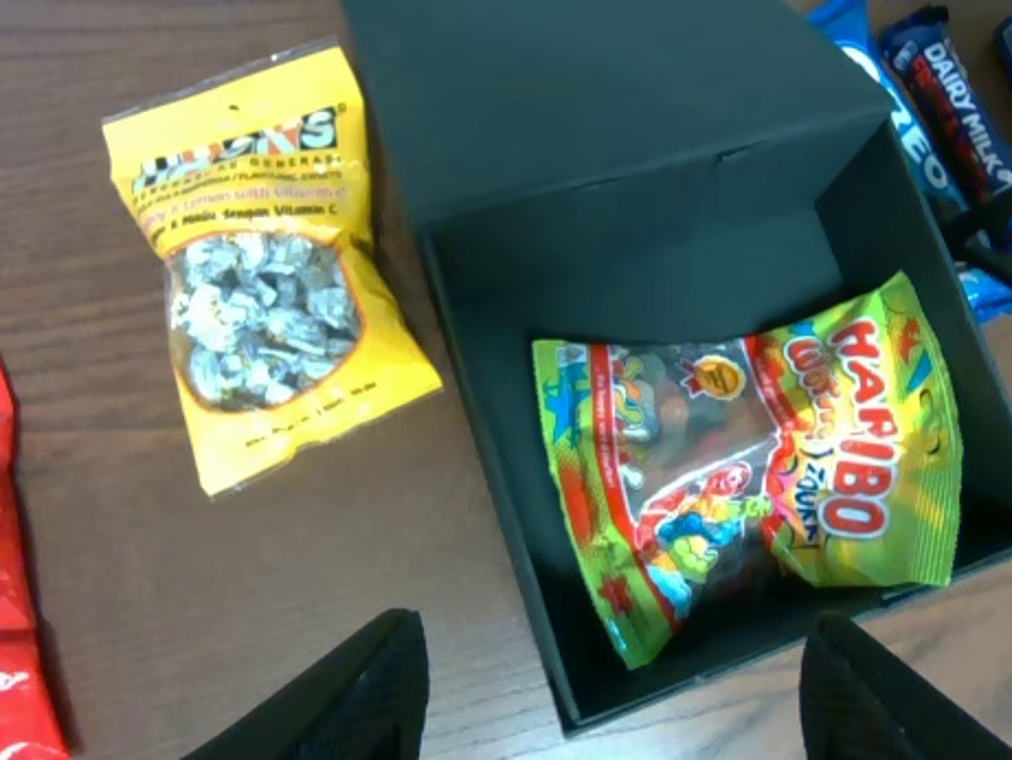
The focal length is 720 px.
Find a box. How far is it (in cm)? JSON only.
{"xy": [650, 165], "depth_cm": 26.4}
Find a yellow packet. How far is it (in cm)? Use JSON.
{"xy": [240, 154], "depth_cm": 28.9}
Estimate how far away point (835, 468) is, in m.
0.276
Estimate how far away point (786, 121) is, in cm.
27.5
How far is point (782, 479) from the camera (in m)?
0.283
